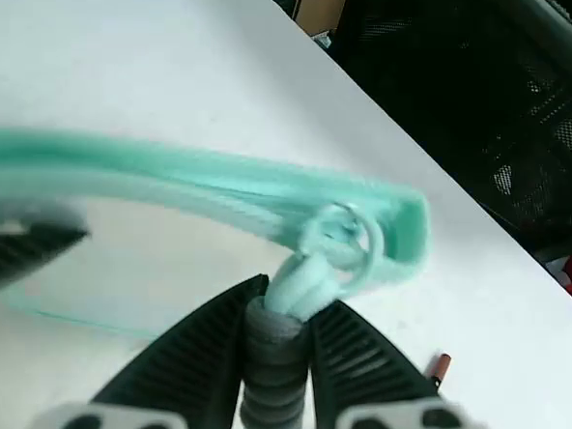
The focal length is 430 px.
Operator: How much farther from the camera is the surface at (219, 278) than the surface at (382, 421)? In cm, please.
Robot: 24.4 cm
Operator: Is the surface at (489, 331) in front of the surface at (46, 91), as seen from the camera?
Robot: Nope
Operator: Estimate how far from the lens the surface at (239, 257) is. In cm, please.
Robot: 33.3 cm
